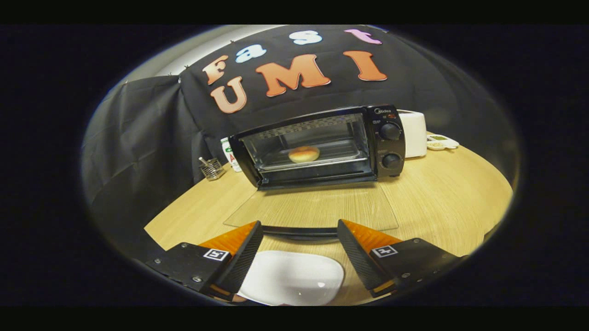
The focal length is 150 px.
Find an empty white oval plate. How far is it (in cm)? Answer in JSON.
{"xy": [294, 278], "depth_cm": 13.8}
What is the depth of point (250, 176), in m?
0.345
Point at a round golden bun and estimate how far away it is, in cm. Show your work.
Pixel: (303, 154)
Opposite edges: (288, 156), (319, 153)
Size in the image = √((319 − 288)² + (156 − 153)²) = 31 px
Physical size ≈ 7.1 cm
Distance from the camera = focal length × physical size ÷ size in the image = 150 × 7.1 ÷ 31 = 34.4 cm
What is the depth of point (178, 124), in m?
0.814
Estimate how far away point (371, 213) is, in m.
0.210
